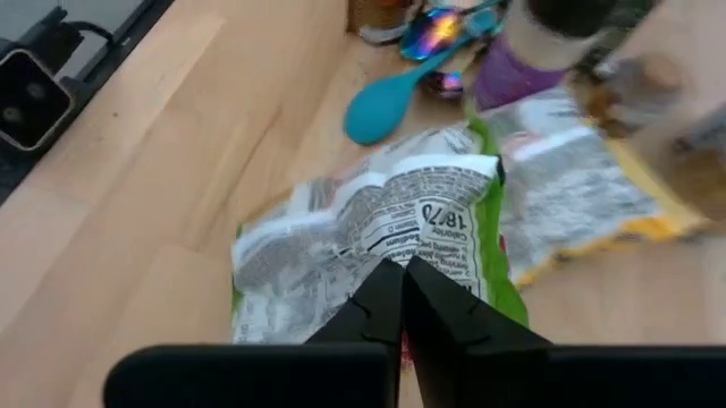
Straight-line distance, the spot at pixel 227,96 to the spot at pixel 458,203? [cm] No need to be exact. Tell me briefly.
Looks like 18 centimetres.
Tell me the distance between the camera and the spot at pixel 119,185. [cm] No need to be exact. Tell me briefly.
Looks like 20 centimetres.
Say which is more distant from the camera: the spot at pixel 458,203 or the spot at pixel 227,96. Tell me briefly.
The spot at pixel 227,96 is farther.
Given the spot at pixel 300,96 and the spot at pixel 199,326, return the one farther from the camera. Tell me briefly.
Looks like the spot at pixel 300,96.
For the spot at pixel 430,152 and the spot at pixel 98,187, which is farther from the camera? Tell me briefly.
The more distant is the spot at pixel 98,187.
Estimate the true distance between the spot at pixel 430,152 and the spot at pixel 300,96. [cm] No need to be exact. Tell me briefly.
I'd say 14 centimetres.
